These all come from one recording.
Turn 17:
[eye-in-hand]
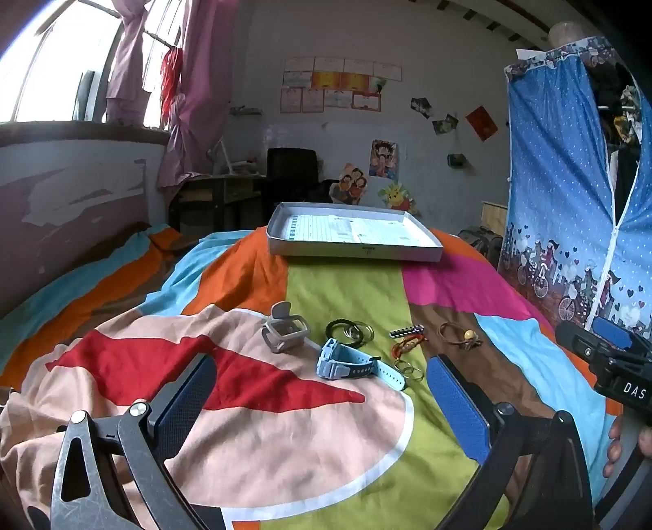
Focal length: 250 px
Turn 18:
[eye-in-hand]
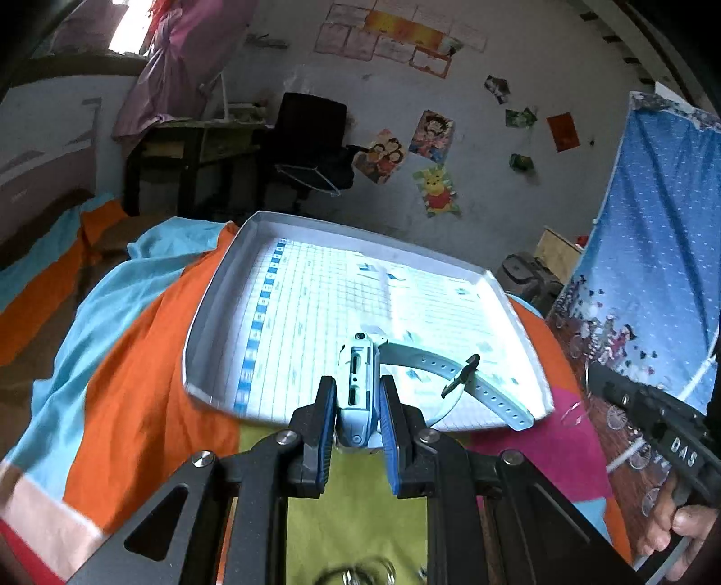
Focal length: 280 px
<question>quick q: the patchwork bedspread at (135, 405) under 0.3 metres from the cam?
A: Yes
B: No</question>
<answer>A: Yes</answer>
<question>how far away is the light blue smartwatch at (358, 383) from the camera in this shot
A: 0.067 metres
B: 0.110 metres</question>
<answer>B: 0.110 metres</answer>
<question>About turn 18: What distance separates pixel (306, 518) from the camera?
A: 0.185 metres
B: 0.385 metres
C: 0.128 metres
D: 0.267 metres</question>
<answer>A: 0.185 metres</answer>
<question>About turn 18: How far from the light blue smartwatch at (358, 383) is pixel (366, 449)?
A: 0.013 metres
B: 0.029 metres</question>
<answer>B: 0.029 metres</answer>
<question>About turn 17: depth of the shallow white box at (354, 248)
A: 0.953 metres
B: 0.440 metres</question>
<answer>B: 0.440 metres</answer>
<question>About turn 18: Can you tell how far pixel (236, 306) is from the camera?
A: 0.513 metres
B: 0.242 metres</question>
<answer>B: 0.242 metres</answer>
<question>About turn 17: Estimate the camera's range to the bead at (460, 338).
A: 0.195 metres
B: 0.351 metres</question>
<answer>B: 0.351 metres</answer>
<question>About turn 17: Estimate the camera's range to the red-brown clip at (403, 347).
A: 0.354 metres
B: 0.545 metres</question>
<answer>A: 0.354 metres</answer>
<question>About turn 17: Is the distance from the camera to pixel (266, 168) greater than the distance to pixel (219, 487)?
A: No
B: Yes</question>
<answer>B: Yes</answer>
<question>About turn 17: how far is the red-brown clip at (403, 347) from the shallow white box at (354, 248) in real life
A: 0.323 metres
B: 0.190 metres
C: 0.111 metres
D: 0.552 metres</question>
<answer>B: 0.190 metres</answer>
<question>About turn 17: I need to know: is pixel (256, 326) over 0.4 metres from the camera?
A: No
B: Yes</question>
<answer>A: No</answer>
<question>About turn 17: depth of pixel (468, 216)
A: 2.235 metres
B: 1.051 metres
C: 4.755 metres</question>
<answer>A: 2.235 metres</answer>
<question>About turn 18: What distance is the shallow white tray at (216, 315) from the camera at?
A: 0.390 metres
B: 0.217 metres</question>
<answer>B: 0.217 metres</answer>
